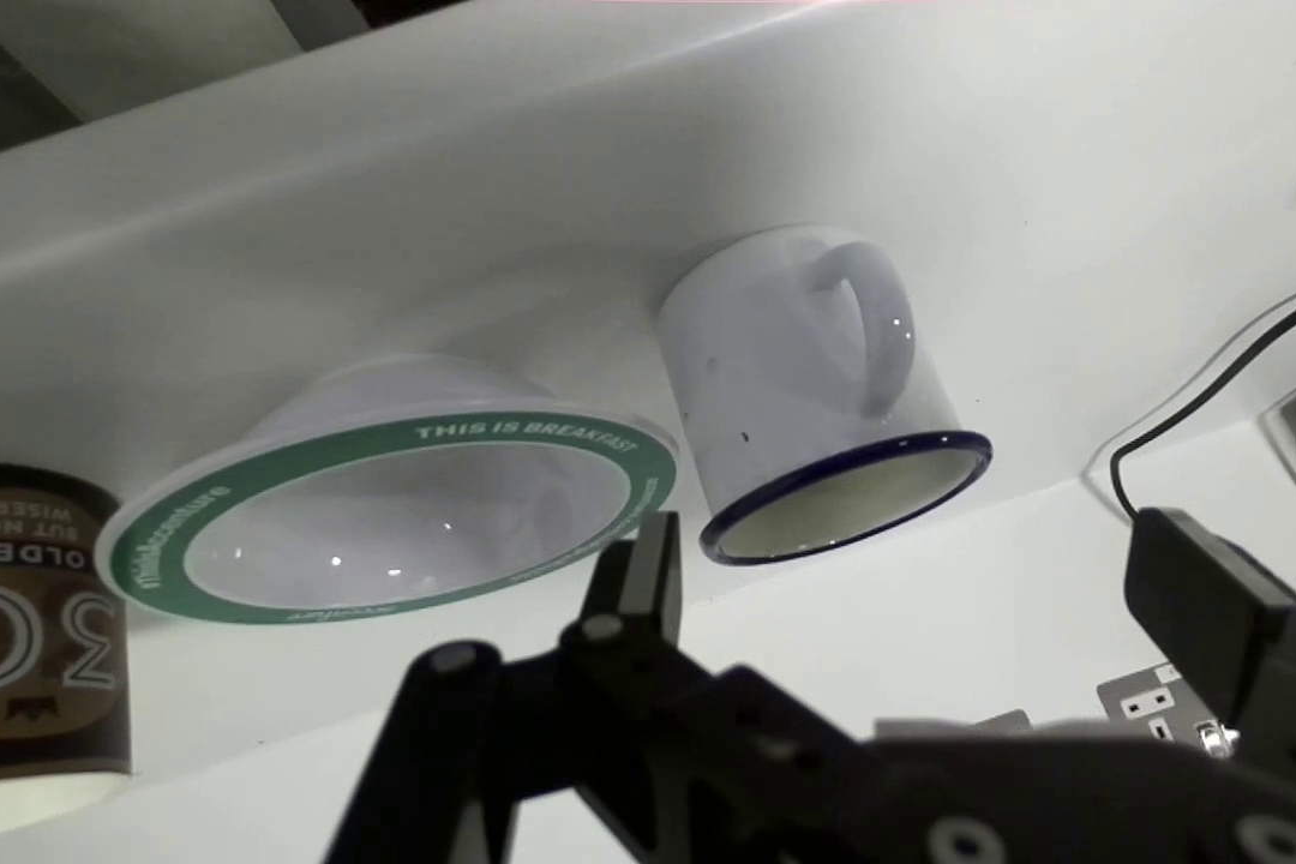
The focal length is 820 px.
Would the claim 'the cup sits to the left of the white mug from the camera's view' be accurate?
Yes
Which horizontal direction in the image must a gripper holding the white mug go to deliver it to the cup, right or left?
Left
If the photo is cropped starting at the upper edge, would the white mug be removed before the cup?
Yes
